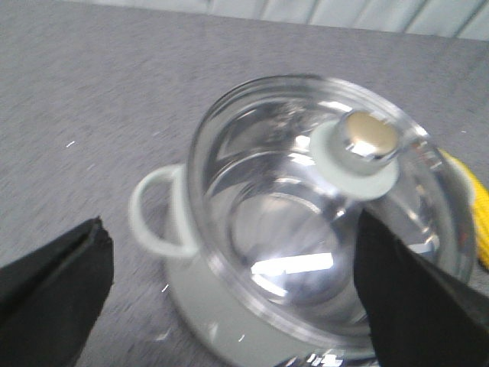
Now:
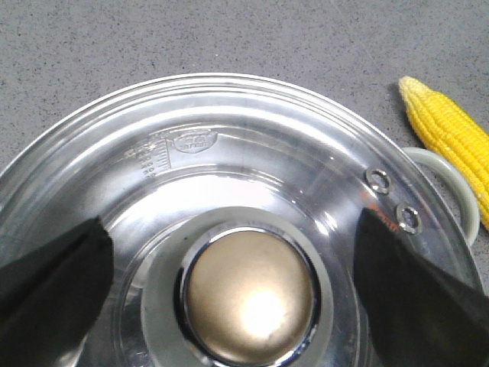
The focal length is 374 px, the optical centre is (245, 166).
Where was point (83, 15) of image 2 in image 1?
[223, 60]
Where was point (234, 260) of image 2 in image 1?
[364, 120]
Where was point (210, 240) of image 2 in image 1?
[354, 112]
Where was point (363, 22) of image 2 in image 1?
[404, 111]
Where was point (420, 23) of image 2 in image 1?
[444, 122]
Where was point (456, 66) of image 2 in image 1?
[468, 155]
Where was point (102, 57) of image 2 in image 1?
[230, 85]
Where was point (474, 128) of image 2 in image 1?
[477, 183]
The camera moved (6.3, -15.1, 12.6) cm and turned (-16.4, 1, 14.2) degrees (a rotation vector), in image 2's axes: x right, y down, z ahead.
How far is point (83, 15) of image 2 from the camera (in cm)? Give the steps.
In image 1: (223, 60)
Lens distortion: small
Corrected for the turn = (223, 60) rotated by (16.4, -1, -14.2) degrees = (170, -58)
Parallax in x = 170 - 83 = 87 px
Pixels from centre = 170 - 245 = -75 px
Depth = (focal length * move right - pixels from centre * move ahead) / parallax = (374 * 6.3 - (-75) * 12.6) / 87 = (2356.2 - (-945)) / 87 = 3301.2 / 87 = 37.9 cm
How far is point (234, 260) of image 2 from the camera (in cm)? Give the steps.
In image 1: (364, 120)
Lens distortion: small
Corrected for the turn = (364, 120) rotated by (16.4, -1, -14.2) degrees = (337, -25)
Parallax in y = -25 - 260 = -285 px
Pixels from centre = -25 - 166 = -191 px
Depth = (focal length * move down - pixels from centre * move ahead) / parallax = (374 * (-15.1) - (-191) * 12.6) / (-285) = (-5647.4 - (-2406.6)) / (-285) = -3240.8 / (-285) = 11.4 cm
